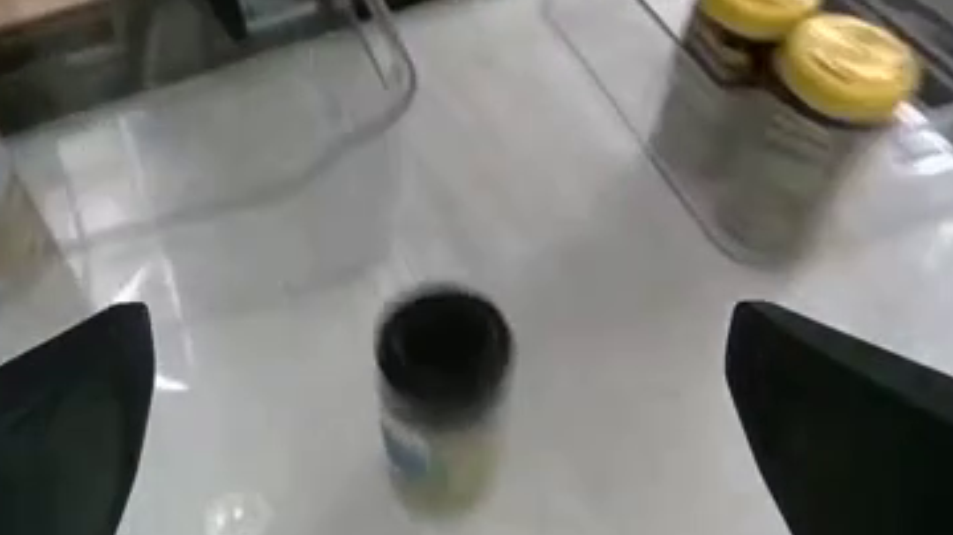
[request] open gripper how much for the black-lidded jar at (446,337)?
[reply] Roughly 0.038m.
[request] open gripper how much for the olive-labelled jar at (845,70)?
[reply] Roughly 0.045m.
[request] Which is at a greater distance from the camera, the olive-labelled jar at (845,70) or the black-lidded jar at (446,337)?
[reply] The olive-labelled jar is further.
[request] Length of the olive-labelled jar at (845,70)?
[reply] Maybe 0.110m.
